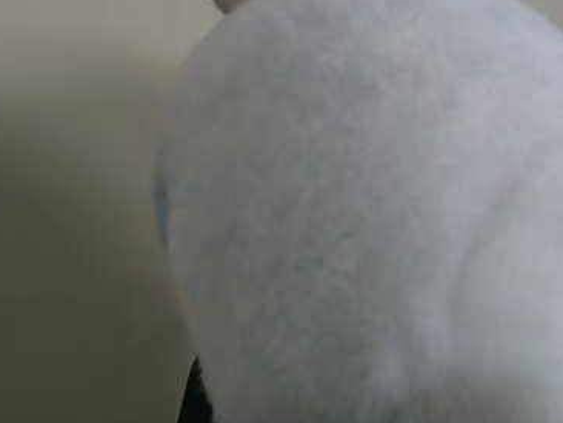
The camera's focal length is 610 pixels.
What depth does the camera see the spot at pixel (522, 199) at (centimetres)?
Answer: 7.7 cm
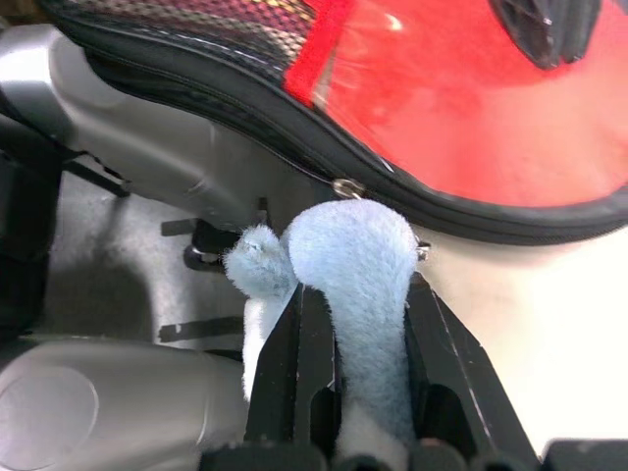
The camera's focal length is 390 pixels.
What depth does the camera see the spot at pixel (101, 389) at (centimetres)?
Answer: 23.7 cm
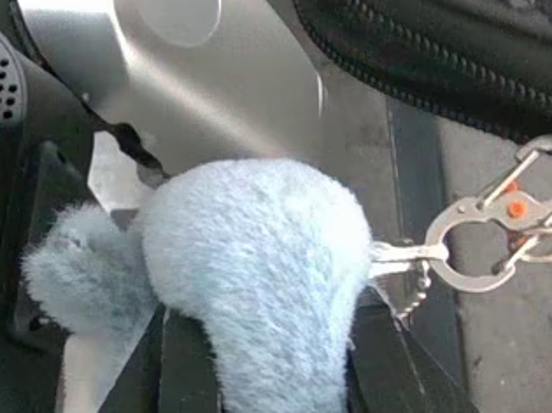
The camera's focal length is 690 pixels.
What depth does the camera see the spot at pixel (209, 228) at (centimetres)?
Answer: 8.3 cm
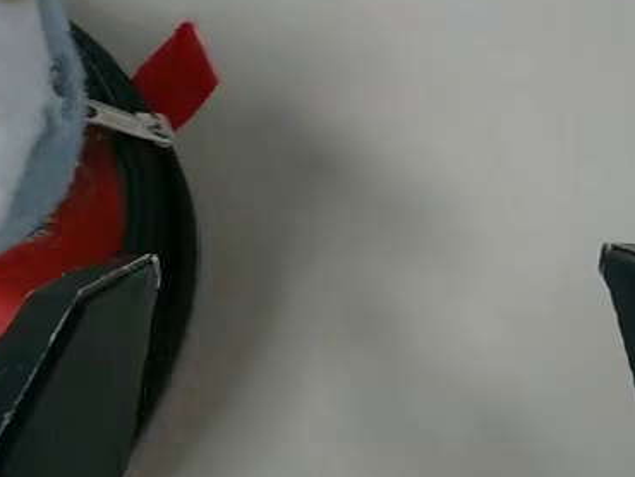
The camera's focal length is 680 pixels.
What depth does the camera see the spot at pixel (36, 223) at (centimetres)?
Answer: 14.5 cm
